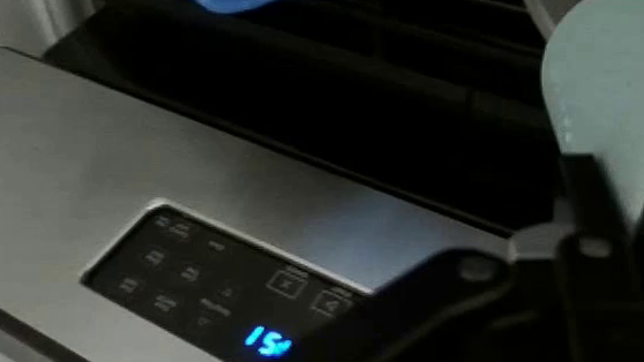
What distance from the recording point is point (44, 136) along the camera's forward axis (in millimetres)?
595

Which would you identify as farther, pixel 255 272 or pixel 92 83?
pixel 92 83

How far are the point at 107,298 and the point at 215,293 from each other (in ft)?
0.192

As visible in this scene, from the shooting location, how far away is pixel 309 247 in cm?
48.6

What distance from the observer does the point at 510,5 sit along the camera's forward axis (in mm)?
492

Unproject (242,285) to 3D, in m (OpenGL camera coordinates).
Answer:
(-0.041, -0.056, -0.476)

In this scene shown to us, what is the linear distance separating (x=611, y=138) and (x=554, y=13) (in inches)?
7.82

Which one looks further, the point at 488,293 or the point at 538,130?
the point at 538,130

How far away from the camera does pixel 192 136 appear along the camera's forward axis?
0.568 meters

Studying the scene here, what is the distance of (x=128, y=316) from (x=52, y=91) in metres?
0.222

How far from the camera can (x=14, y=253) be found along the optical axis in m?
0.525

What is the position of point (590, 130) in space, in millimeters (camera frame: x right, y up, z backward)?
(57, 10, -173)

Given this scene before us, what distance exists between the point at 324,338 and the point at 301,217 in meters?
0.394

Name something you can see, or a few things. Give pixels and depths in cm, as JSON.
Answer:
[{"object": "cup", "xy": [633, 62], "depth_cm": 17.1}]

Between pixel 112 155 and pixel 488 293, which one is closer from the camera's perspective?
pixel 488 293

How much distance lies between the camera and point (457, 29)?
0.521 metres

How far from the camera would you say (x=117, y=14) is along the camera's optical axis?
729mm

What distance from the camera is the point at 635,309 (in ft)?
0.330
